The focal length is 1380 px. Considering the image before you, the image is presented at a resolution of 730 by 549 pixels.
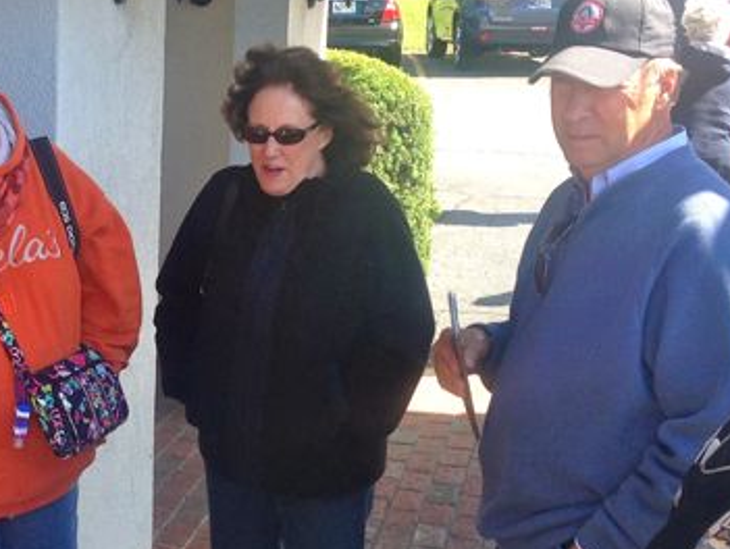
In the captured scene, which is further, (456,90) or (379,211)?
(456,90)

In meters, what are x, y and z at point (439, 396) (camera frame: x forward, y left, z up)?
(6.81, -0.35, -0.59)

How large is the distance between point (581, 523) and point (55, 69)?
1.82 m

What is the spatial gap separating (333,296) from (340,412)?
24cm

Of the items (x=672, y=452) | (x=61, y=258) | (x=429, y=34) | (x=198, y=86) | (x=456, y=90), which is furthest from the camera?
(x=429, y=34)

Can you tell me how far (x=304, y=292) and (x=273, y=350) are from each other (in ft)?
0.47

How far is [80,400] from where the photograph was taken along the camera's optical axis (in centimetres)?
284

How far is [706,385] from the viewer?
7.84 ft

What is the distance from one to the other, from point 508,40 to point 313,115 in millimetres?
18926

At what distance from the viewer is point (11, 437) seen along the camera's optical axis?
2.79m

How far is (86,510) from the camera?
13.0 feet

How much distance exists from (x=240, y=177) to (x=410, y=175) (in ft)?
16.0

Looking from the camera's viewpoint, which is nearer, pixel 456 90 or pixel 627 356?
pixel 627 356

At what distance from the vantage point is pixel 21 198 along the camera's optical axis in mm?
2839

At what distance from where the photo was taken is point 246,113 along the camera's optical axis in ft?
9.75

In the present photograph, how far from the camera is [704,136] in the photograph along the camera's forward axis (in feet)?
25.1

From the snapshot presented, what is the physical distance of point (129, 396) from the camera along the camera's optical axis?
4168mm

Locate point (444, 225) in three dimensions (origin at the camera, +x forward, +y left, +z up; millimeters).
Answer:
(10939, -604, 382)

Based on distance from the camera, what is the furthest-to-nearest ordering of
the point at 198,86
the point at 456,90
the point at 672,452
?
the point at 456,90, the point at 198,86, the point at 672,452

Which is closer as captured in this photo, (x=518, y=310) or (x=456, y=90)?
(x=518, y=310)

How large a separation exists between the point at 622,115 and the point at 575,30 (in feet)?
0.68

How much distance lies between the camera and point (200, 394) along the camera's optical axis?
10.1 feet

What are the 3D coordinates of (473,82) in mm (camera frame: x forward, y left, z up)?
(20344, -1541, 2787)
